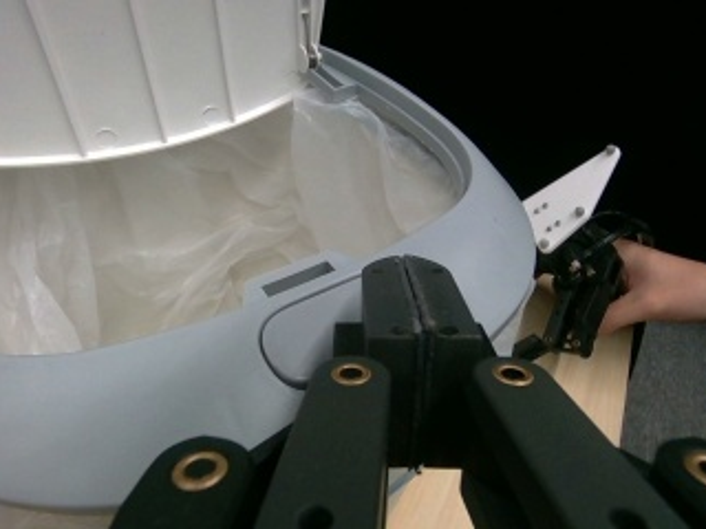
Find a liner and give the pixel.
[166, 241]
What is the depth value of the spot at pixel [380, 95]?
0.208 m
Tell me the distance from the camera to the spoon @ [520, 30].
not in view
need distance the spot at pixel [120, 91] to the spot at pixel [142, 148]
0.024 m
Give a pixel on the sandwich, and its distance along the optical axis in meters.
not in frame
